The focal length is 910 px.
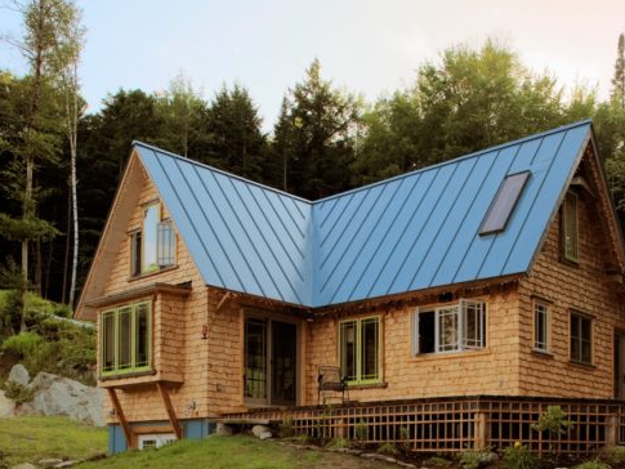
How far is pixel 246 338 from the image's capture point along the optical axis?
2259 cm

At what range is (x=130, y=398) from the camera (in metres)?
23.4

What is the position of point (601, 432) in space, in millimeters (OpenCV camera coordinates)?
(5442, 3728, 17377)

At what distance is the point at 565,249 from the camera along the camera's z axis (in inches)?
832

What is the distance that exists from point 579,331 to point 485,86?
104 feet

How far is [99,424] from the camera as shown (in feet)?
101

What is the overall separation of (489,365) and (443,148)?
3214cm

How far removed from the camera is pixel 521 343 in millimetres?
18801

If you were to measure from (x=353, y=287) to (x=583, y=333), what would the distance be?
5591 millimetres

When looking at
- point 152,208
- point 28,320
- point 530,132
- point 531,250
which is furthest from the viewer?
point 530,132

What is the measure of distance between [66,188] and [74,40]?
17187 millimetres

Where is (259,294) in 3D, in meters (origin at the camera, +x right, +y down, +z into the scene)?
(-1.25, 1.41, 21.59)

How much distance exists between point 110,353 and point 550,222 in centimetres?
1127

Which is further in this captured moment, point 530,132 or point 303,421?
point 530,132

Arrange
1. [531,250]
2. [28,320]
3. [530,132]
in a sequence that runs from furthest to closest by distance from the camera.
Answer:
1. [530,132]
2. [28,320]
3. [531,250]

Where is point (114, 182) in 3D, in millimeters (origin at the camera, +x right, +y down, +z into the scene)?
(-12026, -3165, 55083)

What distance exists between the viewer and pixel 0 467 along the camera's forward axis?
1846 cm

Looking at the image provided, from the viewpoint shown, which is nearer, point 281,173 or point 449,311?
point 449,311

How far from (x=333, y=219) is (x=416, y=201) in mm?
3157

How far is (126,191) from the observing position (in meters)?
23.9

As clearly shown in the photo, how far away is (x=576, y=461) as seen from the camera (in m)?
16.2

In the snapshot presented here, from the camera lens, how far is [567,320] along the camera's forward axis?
20867 millimetres
